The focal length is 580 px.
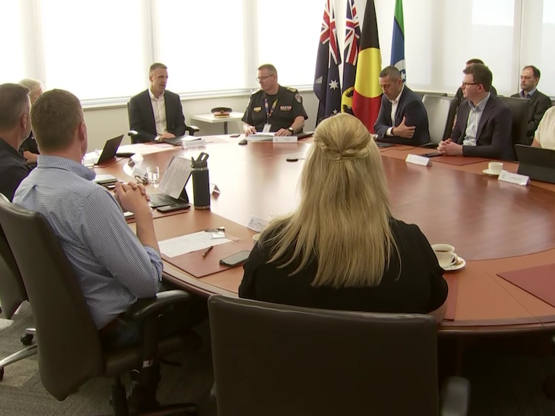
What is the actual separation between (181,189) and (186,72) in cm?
411

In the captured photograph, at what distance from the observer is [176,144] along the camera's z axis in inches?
182

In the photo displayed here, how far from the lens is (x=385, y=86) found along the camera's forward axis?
4.81 m

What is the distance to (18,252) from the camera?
1.75 metres

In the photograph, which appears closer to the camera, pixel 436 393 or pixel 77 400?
pixel 436 393

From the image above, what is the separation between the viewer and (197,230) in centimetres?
246

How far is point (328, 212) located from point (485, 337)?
0.56 metres

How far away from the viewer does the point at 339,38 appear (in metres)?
7.77

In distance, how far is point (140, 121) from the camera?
539 centimetres

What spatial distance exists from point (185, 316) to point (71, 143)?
71cm

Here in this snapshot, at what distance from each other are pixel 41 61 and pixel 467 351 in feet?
15.6

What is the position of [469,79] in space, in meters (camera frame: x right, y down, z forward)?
(1.31, -0.88, 3.92)

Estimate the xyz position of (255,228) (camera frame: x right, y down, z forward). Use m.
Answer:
(-0.09, 0.09, 2.42)

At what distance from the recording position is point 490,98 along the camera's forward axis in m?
3.94

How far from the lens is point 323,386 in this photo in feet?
3.75

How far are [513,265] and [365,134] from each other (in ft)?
2.77

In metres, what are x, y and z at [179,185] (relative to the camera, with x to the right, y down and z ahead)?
(-0.48, -0.11, 2.86)

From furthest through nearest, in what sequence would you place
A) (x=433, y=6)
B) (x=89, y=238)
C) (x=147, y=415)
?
(x=433, y=6) → (x=147, y=415) → (x=89, y=238)

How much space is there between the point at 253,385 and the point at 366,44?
5834mm

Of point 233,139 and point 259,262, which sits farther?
point 233,139

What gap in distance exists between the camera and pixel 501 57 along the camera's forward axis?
5.78m

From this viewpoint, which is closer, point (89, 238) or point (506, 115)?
point (89, 238)

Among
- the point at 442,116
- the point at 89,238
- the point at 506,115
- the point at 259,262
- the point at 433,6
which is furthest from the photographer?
the point at 433,6
